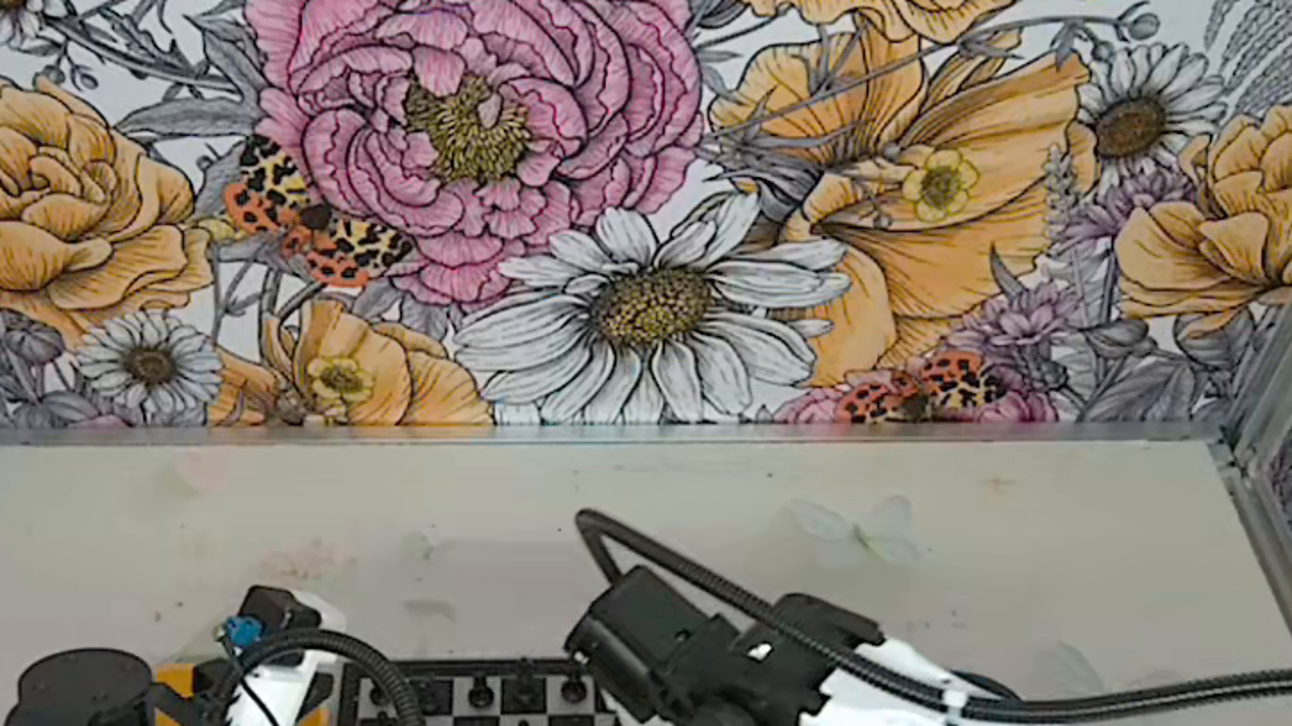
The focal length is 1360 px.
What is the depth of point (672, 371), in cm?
122.6
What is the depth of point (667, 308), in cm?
117.5
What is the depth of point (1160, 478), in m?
1.226
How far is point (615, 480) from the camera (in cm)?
121.8
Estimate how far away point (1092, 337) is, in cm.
120.7
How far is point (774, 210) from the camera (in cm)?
109.7
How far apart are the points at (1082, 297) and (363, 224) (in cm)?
61.5
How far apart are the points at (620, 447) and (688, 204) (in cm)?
25.7
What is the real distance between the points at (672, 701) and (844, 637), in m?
0.096
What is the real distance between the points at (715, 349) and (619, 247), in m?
0.143
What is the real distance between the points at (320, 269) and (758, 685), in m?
0.679
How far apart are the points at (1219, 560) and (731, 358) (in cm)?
45.0
